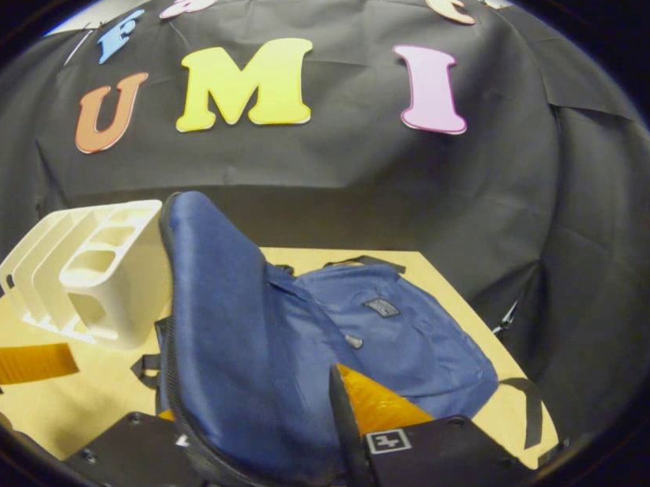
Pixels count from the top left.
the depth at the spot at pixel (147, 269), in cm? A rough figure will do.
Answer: Around 33 cm
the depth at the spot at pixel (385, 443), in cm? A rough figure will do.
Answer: Around 5 cm
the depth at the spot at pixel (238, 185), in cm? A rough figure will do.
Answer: Around 60 cm
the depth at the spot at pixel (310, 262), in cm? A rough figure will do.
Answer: Around 61 cm
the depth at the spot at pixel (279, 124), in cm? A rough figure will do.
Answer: Around 56 cm
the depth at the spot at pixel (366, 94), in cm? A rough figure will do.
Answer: Around 52 cm
